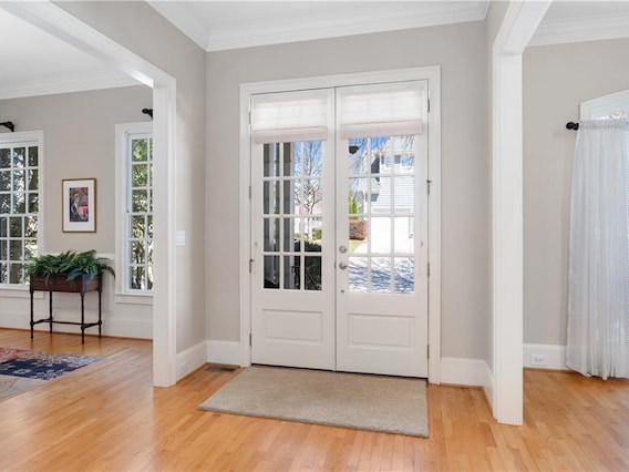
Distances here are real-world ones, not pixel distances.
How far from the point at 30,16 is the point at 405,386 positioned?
11.3 ft

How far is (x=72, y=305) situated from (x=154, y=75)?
3.27 m

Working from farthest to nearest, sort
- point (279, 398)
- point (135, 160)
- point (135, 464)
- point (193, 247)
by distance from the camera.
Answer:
point (135, 160)
point (193, 247)
point (279, 398)
point (135, 464)

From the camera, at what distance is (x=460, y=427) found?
266cm

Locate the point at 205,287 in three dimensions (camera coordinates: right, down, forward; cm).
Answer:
(-102, 48, 392)

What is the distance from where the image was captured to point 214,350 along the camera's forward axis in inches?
154

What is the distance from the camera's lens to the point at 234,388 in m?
3.26

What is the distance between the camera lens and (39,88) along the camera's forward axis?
5.13 metres

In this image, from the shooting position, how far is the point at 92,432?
2566 millimetres

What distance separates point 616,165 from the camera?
3546mm

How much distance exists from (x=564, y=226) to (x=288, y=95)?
2699 mm

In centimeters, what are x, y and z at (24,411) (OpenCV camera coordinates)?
(-199, 121, 286)

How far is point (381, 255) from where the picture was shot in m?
3.57

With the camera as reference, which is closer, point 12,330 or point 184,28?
point 184,28

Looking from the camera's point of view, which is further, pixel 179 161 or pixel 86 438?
pixel 179 161

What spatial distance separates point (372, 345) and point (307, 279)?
792 mm

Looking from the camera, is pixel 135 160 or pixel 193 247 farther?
pixel 135 160

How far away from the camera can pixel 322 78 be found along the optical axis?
12.0ft

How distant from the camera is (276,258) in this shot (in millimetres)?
3818

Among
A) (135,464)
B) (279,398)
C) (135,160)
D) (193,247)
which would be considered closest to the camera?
(135,464)

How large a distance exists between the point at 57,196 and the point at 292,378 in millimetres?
3794

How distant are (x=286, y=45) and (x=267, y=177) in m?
1.18

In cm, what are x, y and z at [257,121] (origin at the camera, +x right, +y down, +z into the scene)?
(-52, -104, 382)
